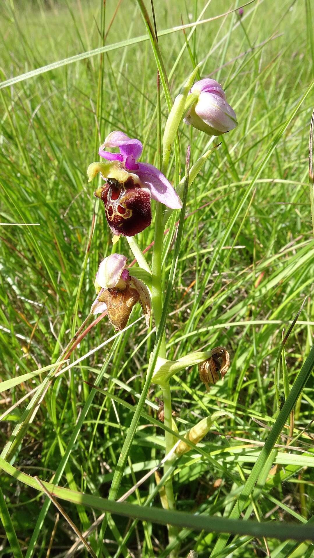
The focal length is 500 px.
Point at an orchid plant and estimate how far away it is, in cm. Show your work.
Pixel: (134, 219)
Edge pixels: (174, 554), (191, 75)
Apparent size = sqrt((191 - 174)^2 + (554 - 75)^2) = 479 px
Real size: about 10.5 cm
Depth = focal length * real size / apparent size = 500 * 10.5 / 479 = 11.0 cm
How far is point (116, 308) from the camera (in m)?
0.11
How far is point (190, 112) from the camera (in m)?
0.11
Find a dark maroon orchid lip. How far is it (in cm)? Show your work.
Pixel: (125, 207)
Edge pixels: (109, 178), (140, 231)
Apparent size = sqrt((140 - 109)^2 + (231 - 178)^2) = 61 px
Real size: about 1.3 cm
Depth = focal length * real size / apparent size = 500 * 1.3 / 61 = 10.7 cm
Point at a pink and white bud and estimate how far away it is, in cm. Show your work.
Pixel: (210, 109)
Edge pixels: (200, 80), (220, 135)
Apparent size = sqrt((220 - 200)^2 + (135 - 80)^2) = 59 px
Real size: about 1.3 cm
Depth = focal length * real size / apparent size = 500 * 1.3 / 59 = 11.0 cm
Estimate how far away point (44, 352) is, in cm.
15.1
